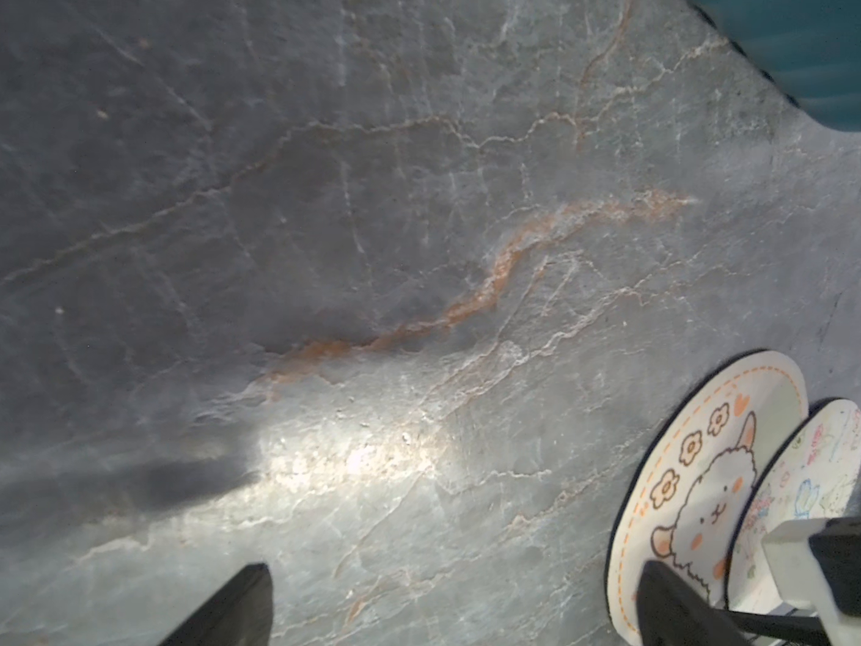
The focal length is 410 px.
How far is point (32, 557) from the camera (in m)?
0.097
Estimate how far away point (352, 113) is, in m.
0.103
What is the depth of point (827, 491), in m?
0.313
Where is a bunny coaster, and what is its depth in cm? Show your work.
Pixel: (808, 483)
Edges: (728, 601), (860, 412)
Size in the image = √((860 - 728)² + (601 - 412)²) = 231 px
Actual size ≈ 16.8 cm
Distance from the camera = focal length × actual size / size in the image = 410 × 16.8 / 231 = 29.8 cm
